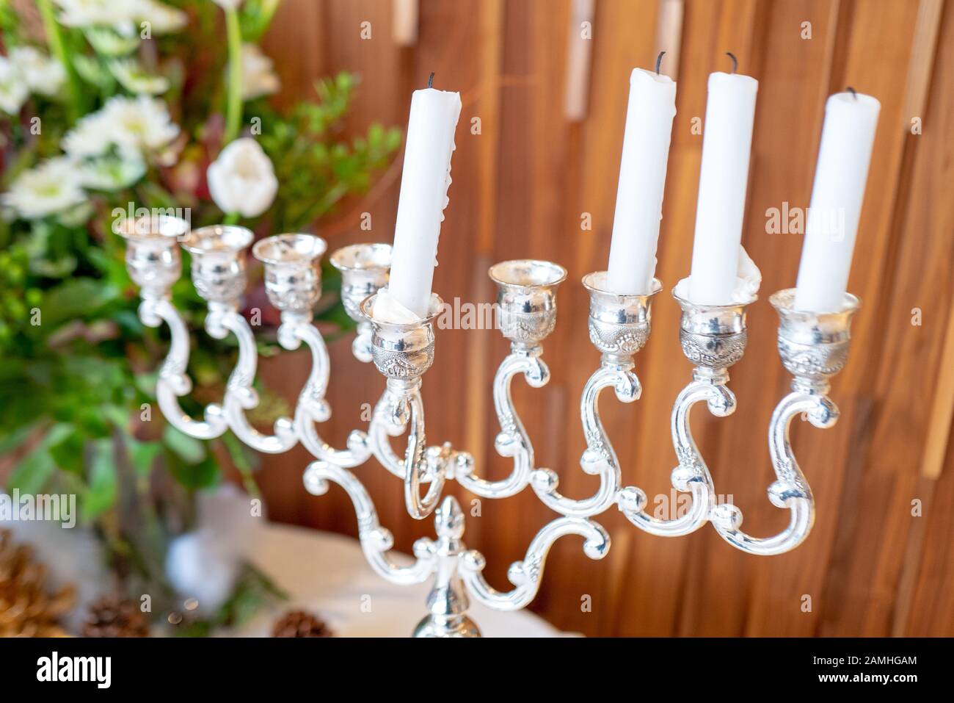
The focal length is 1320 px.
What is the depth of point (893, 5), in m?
0.611
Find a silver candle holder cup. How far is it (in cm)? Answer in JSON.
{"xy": [362, 286], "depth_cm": 52.8}
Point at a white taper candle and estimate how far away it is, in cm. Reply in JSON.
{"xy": [721, 186], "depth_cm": 44.2}
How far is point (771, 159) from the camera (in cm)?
65.4
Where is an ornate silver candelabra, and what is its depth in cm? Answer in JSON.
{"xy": [407, 413], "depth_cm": 48.8}
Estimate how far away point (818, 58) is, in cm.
63.1
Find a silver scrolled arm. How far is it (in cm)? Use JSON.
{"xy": [809, 399], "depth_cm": 46.6}
